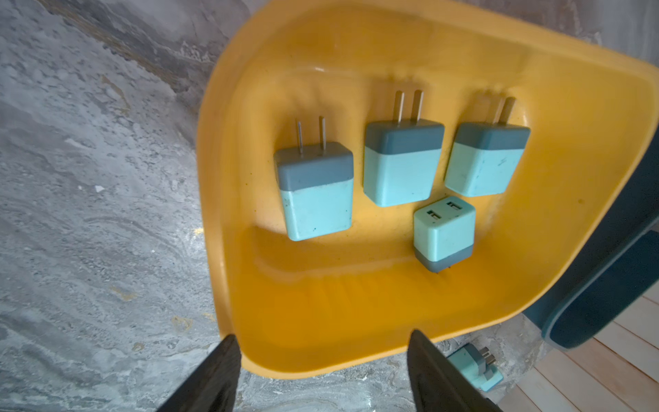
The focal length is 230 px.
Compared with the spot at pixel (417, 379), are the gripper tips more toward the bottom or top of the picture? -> Top.
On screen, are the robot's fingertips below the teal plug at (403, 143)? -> Yes.
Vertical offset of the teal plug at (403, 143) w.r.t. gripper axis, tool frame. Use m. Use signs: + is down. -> -0.061
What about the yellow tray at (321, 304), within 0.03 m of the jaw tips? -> No.
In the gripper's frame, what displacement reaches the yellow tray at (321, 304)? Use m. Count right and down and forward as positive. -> (-0.002, 0.043, 0.057)
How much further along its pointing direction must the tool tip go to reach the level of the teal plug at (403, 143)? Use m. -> 0.070
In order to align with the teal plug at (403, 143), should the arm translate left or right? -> right
